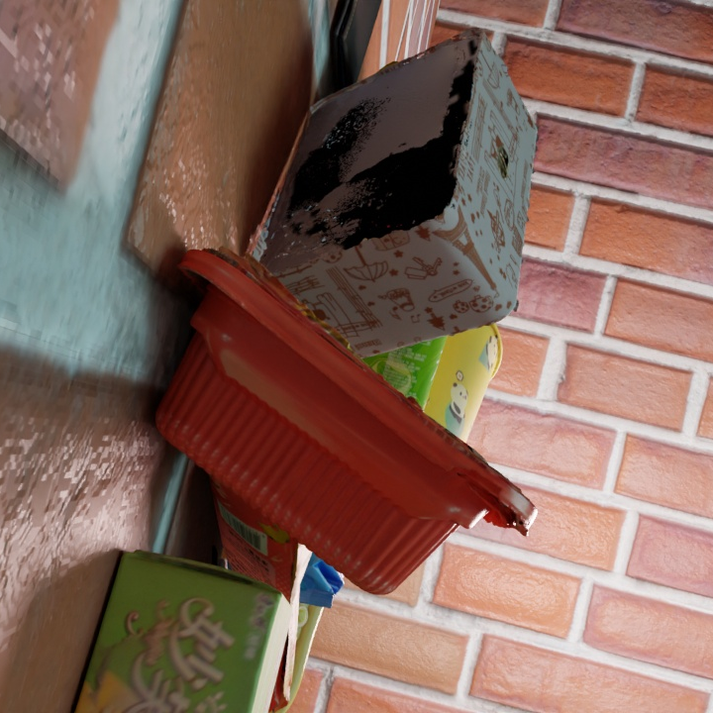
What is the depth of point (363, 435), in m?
0.359
